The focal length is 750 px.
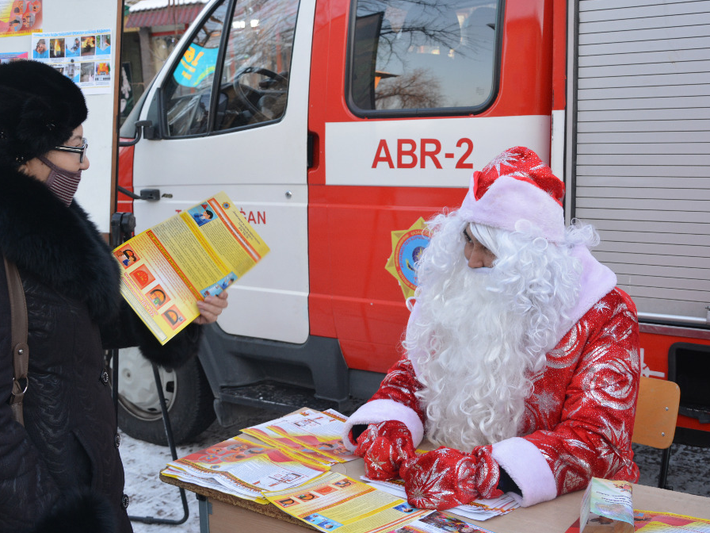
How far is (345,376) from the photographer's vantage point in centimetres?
367

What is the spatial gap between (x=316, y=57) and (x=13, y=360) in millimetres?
2350

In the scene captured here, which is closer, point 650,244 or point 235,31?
point 650,244

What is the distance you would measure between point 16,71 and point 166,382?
2.80m

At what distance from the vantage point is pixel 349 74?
3.48 m

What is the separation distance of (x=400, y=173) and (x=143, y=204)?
1624mm

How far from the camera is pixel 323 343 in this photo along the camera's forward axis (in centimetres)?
368

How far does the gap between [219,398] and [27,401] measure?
2406mm

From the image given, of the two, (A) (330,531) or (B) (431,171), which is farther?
(B) (431,171)

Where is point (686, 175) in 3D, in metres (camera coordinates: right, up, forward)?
(1.24, 0.34, 2.76)

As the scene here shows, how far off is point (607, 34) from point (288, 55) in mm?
1539

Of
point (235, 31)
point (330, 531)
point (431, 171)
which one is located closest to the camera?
point (330, 531)

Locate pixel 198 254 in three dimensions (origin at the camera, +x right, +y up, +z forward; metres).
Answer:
(-0.46, 0.04, 2.23)

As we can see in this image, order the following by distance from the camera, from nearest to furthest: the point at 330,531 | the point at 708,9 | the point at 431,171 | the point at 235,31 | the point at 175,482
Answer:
the point at 330,531, the point at 175,482, the point at 708,9, the point at 431,171, the point at 235,31

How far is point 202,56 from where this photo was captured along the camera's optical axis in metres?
4.01

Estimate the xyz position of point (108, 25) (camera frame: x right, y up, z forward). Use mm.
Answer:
(-981, 960, 3063)

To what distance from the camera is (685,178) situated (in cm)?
277

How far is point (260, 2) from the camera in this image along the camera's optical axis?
12.6 ft

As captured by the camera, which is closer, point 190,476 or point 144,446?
point 190,476

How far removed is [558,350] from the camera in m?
1.98

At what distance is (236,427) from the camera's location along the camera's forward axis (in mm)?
4772

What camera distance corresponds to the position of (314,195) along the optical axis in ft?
11.7

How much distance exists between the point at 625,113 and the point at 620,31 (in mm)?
306
